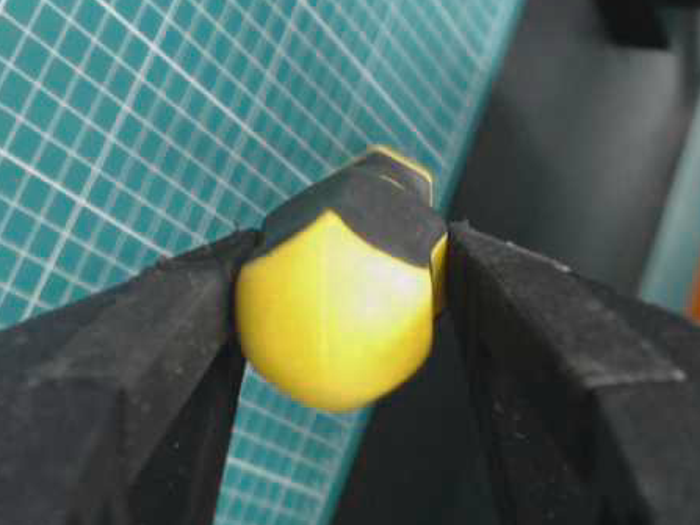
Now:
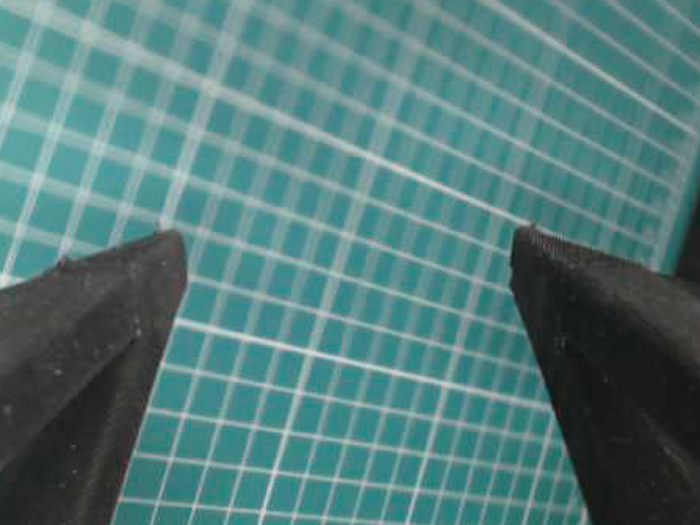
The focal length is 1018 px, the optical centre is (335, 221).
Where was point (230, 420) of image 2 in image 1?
hidden
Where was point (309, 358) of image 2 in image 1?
hidden
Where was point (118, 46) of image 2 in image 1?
[29, 162]
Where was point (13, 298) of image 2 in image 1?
on the gripper
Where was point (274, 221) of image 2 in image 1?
hidden
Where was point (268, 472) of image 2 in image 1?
hidden
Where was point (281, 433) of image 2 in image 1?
hidden
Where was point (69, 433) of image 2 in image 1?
on the gripper
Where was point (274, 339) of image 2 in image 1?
hidden
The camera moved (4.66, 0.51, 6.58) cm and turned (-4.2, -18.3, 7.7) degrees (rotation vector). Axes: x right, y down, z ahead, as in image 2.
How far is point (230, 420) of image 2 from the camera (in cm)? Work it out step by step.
Match in image 1: hidden, so can't triangulate
Depth by eye ≈ 23.2 cm
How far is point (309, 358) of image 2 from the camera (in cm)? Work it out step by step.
Match in image 1: hidden, so can't triangulate
Depth by eye ≈ 24.2 cm
